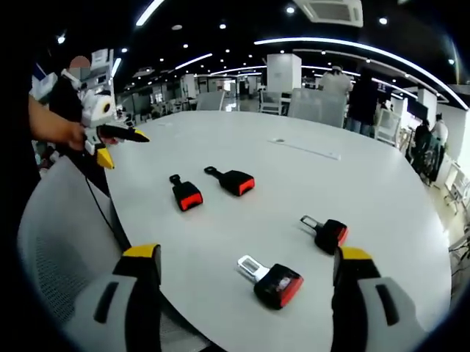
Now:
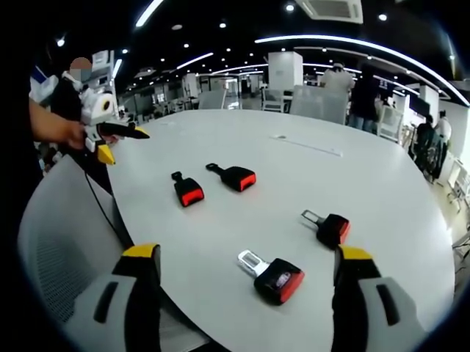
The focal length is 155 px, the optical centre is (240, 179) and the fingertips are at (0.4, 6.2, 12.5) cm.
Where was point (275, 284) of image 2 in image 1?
[274, 289]
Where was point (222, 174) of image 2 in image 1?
[221, 178]
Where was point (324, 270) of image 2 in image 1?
[322, 275]
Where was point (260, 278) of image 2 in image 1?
[260, 283]
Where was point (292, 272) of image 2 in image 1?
[291, 277]
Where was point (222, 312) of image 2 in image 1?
[222, 315]
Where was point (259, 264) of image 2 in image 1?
[259, 269]
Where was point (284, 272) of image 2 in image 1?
[284, 277]
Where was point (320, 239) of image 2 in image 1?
[318, 244]
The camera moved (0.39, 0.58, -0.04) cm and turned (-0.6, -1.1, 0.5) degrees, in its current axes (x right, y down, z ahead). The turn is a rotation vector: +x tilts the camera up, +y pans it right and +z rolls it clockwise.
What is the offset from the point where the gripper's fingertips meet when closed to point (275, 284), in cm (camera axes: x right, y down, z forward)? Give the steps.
Match in image 1: (274, 289)
Lens distortion: too large to triangulate
Estimated depth ≈ 13.8 cm
Right of the camera ≈ 3.8 cm
Down from the camera ≈ 11.6 cm
From the fingertips = (right, down, depth) - fingertips = (3.8, 11.6, 13.8) - (0.4, 6.2, 12.5) = (3.4, 5.4, 1.3) cm
Between the fingers? no
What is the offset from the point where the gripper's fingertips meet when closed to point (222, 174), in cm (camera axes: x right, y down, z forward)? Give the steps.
Match in image 1: (221, 178)
Lens distortion: small
Without the rotation = (221, 178) rotated by (0.6, 1.1, -0.5) degrees = (224, 177)
Parallax in y = 177 - 174 = 3 px, too small to triangulate
Estimated depth ≈ 34.8 cm
Right of the camera = (x - centre x) · depth / focal length = (222 - 240) · 34.8 / 155 = -4.0 cm
Down from the camera = (y - centre y) · depth / focal length = (174 - 179) · 34.8 / 155 = -1.1 cm
From the fingertips = (right, down, depth) - fingertips = (-4.0, -1.1, 34.8) - (0.4, 6.2, 12.5) = (-4.4, -7.3, 22.3) cm
Between the fingers? no
